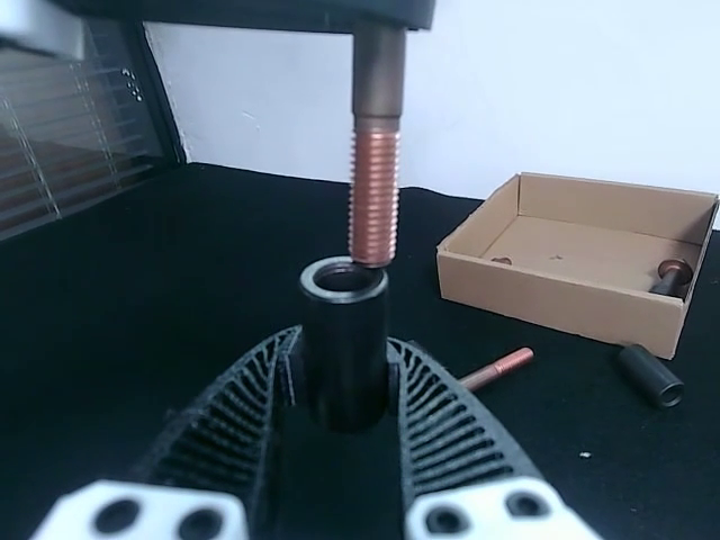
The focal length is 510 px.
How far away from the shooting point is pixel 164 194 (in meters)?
0.680

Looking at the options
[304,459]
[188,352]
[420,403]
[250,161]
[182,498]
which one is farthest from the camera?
[250,161]

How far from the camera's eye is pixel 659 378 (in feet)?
0.910

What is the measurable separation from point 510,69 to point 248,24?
1.243 feet

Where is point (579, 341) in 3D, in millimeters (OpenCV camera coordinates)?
(134, 46, 328)

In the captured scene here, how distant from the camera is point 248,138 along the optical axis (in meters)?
0.651

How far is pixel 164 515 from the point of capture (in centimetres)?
7.0

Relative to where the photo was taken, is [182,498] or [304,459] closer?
[182,498]

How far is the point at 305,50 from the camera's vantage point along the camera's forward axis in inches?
21.36

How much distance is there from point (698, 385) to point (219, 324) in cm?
32.2

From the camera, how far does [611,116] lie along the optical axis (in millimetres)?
416

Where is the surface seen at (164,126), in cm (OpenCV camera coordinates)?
(-29.0, -20.1, 71.2)

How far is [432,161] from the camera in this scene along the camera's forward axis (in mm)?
522

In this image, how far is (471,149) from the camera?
0.493 metres

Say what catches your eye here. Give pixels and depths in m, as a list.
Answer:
- bare copper bolt (500, 368): 0.300 m
- short black cylindrical sleeve (343, 331): 0.109 m

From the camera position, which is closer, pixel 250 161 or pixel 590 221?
pixel 590 221

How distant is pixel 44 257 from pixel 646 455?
1.903ft

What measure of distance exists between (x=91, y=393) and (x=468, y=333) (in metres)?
0.259
